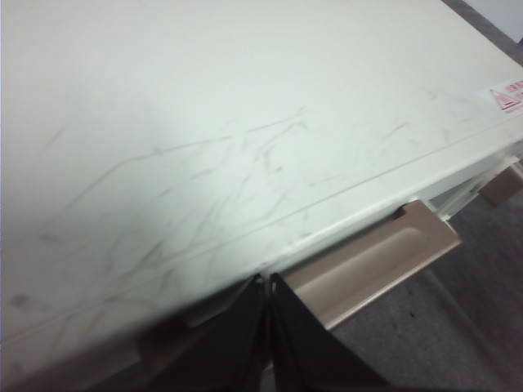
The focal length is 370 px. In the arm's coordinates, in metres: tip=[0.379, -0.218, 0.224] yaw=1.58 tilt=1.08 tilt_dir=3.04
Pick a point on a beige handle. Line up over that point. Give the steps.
Beige handle: at (337, 283)
Where the gripper would land: (267, 271)
Offset right in the image: about 0.028 m
Offset up in the image: about 0.000 m
Image right, in the arm's axes = (cos(yaw), sin(yaw)) = (cos(1.58), sin(1.58)) = (-0.009, 1.000)
Image up, in the arm's axes = (-sin(yaw), cos(yaw)) = (-1.000, -0.009)
Move = offset right * image right + offset up * image up = 0.028 * (-0.009, 1.000) + 0.000 * (-1.000, -0.009) = (0.000, 0.028) m
Goal = tip + move = (0.379, -0.218) + (0.000, 0.028) = (0.379, -0.190) m
Length of the move = sqrt(0.000^2 + 0.028^2) = 0.028 m
Lined up before the move (within 0.02 m)? 0.028 >= 0.02, so no
